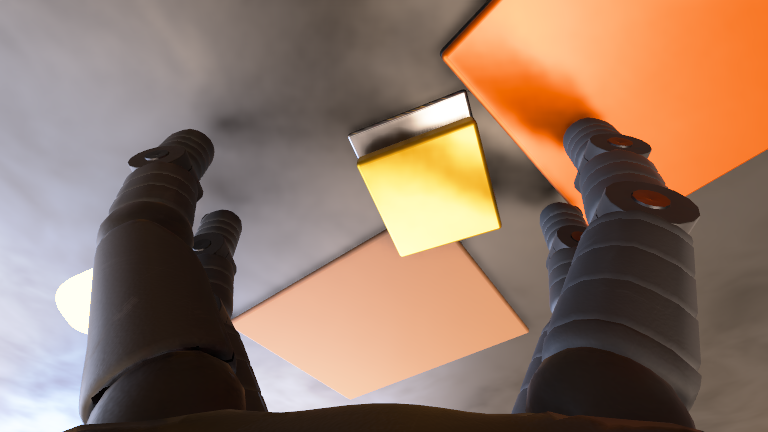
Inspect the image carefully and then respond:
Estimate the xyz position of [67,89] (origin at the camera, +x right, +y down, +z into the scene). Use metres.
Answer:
(-0.122, -0.049, 0.126)

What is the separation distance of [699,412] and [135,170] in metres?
0.42

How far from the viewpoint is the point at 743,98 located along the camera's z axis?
0.12m

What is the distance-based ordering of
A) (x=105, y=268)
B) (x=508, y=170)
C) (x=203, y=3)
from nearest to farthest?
(x=105, y=268)
(x=203, y=3)
(x=508, y=170)

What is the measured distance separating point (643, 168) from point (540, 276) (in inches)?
4.39

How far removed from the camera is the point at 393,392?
260 millimetres

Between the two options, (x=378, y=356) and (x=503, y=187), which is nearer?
(x=503, y=187)

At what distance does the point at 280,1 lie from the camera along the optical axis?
0.11 metres

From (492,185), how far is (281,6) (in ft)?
0.36

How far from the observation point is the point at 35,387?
25.7cm

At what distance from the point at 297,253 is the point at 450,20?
12.7 cm

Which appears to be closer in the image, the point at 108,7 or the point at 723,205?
the point at 108,7

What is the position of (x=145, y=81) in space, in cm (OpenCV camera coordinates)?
(-9.1, -5.1, 12.4)

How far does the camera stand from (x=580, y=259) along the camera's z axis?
6.4cm

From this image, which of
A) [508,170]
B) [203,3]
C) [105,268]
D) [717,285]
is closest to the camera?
[105,268]

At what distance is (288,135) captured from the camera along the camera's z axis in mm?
137

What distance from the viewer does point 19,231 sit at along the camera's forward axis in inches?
6.56

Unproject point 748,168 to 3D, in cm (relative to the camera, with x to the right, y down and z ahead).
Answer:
(16.1, -2.1, 14.5)

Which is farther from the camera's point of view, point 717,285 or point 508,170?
point 717,285

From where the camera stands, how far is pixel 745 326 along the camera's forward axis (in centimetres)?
20.9

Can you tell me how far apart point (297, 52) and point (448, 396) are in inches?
10.38

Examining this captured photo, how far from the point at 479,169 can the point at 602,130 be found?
4.3 centimetres

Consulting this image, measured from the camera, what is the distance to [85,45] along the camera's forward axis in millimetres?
117
